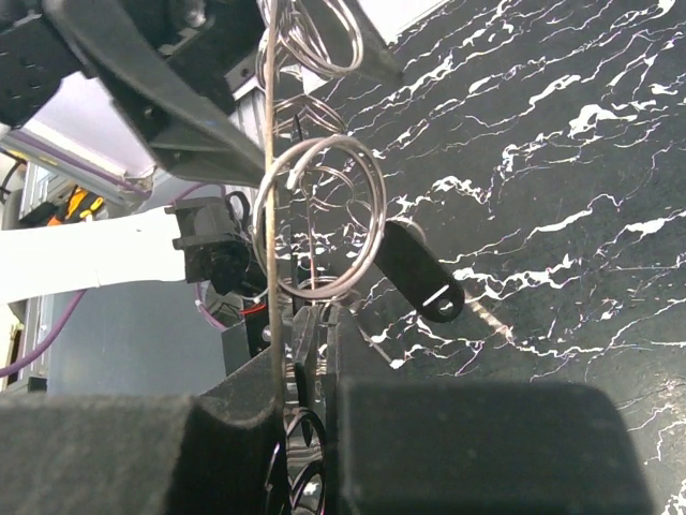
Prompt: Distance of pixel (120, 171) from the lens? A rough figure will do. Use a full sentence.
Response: Along the camera's viewing axis, pixel (120, 171) is 0.78 m out.

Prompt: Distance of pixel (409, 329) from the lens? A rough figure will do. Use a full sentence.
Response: Along the camera's viewing axis, pixel (409, 329) is 0.47 m out.

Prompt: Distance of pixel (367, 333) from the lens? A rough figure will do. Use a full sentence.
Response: Along the camera's viewing axis, pixel (367, 333) is 0.49 m out.

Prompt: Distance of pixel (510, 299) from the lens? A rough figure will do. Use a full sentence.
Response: Along the camera's viewing axis, pixel (510, 299) is 0.43 m out.

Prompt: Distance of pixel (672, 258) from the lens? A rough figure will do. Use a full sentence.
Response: Along the camera's viewing axis, pixel (672, 258) is 0.37 m out.

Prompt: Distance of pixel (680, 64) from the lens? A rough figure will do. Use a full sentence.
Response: Along the camera's viewing axis, pixel (680, 64) is 0.42 m out.

